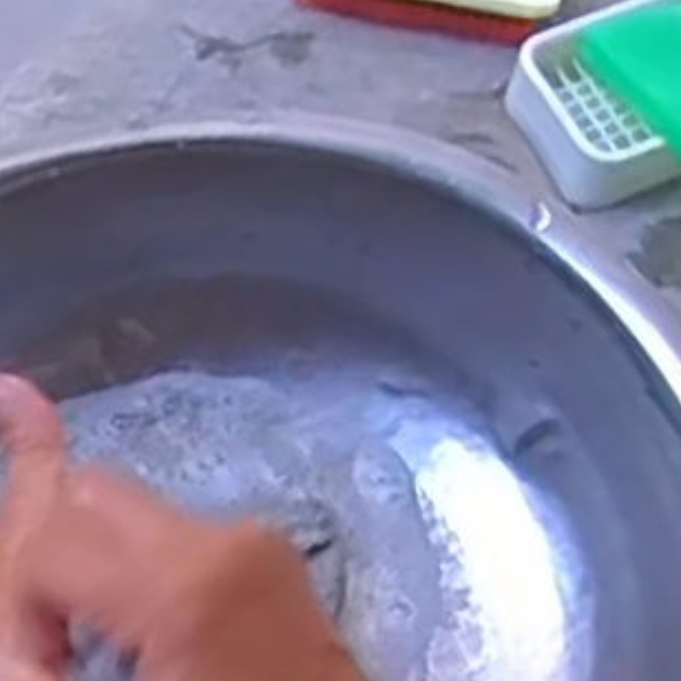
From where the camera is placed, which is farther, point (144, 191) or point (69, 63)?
point (69, 63)

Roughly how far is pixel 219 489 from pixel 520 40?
27.5cm

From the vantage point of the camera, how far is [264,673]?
34.1 cm

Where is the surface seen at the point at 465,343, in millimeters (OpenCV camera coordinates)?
(49, 2, 569)

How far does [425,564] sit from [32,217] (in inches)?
8.23

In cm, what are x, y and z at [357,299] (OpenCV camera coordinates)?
(0.6, -1.6, 58.1)

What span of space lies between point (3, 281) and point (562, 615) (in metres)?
0.26

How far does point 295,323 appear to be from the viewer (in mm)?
594

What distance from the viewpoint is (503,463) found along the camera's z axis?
581 mm

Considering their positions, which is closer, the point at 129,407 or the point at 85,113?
the point at 129,407

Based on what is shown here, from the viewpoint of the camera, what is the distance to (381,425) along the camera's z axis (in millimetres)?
595

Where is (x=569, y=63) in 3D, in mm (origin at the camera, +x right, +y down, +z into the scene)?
(106, -128, 692)

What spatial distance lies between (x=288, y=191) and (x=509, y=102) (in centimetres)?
18.1

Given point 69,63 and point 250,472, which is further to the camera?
point 69,63

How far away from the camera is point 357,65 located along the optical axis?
713 millimetres

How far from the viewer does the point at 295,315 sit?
1.940 feet

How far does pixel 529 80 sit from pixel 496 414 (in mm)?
186

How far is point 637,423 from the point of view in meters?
0.53

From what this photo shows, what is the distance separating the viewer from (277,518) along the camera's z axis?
568mm

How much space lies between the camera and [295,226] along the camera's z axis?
0.57m

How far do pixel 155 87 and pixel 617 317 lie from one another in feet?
0.94
